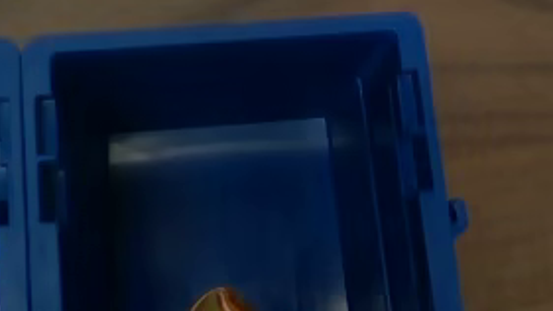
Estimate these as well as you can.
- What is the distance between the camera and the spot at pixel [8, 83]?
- 15.1 centimeters
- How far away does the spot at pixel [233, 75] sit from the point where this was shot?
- 18.4 centimeters
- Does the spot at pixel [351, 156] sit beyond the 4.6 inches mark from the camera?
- yep
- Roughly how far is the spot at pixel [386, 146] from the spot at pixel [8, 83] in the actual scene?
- 9.9 centimeters
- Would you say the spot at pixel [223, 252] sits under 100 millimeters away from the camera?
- nope
